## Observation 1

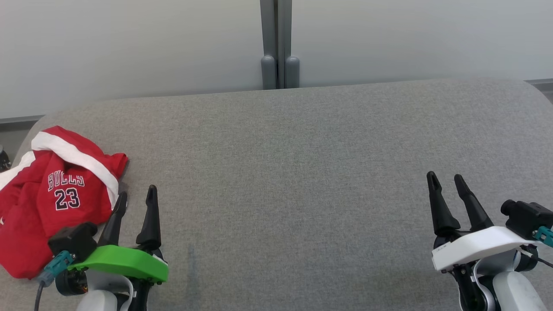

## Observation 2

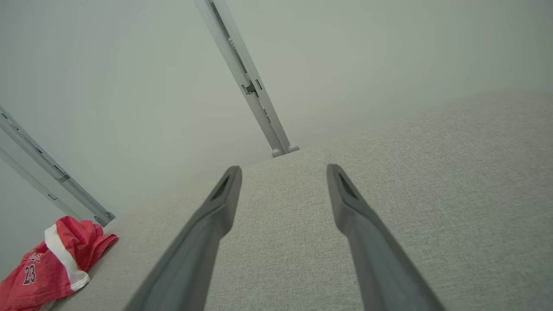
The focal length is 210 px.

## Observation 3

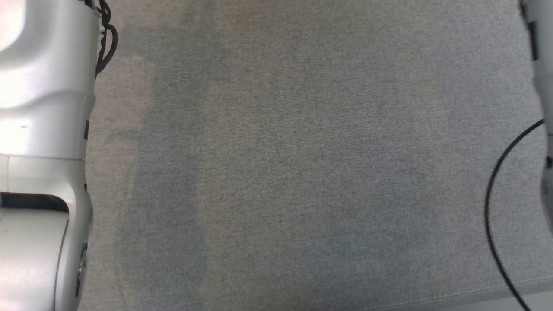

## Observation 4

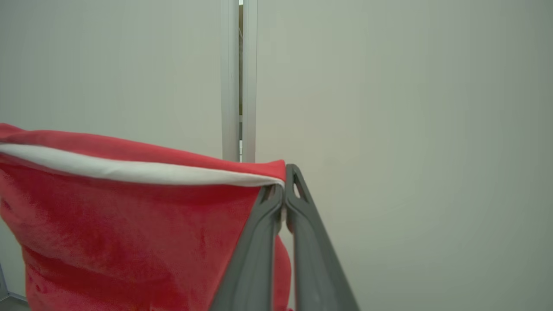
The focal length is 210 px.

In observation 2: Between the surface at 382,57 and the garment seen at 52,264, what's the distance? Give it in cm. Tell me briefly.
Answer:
Approximately 88.6 cm.
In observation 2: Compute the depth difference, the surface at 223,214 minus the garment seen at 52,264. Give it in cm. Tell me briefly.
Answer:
Estimated -27.9 cm.
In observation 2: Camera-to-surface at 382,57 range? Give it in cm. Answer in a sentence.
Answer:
The depth is 60.5 cm.
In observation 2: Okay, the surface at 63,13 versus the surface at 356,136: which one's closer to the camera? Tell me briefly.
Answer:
the surface at 356,136
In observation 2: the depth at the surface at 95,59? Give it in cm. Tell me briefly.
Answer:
Roughly 71.0 cm from the viewpoint.
